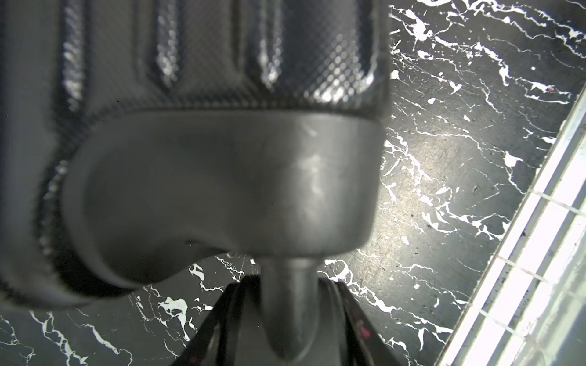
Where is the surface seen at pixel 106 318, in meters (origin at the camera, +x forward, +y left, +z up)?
(0.271, 0.239, -0.174)

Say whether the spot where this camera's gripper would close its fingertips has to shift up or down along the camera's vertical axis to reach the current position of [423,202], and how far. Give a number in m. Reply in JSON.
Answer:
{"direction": "up", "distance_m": 0.025}

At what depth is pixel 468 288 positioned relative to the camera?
229 millimetres

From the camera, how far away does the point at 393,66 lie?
0.247 m

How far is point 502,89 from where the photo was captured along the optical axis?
234 mm

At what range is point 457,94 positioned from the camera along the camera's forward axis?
0.239 meters

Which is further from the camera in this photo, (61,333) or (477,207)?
(61,333)

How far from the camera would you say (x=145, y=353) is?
0.864 feet

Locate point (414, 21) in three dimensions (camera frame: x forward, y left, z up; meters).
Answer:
(0.247, -0.154, 0.178)

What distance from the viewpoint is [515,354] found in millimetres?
222

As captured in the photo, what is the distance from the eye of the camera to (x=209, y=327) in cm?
7.3

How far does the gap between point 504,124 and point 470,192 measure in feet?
0.270

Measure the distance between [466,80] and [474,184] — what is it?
0.370ft

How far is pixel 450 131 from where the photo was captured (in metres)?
0.238

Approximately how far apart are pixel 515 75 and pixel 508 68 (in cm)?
1.1

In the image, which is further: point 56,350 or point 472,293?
point 56,350

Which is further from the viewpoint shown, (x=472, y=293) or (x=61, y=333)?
(x=61, y=333)

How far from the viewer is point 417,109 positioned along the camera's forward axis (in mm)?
242

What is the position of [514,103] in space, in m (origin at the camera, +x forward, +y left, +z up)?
(0.233, -0.259, 0.080)

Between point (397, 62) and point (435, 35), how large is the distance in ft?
0.170

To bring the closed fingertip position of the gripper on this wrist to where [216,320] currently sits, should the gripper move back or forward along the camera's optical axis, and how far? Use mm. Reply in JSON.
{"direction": "back", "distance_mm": 20}

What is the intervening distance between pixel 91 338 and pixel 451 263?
461 millimetres

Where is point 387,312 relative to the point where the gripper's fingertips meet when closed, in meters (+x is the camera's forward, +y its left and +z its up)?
(0.140, -0.115, -0.093)

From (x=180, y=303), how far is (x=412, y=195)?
311 millimetres

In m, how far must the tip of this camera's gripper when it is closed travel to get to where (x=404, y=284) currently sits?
0.204
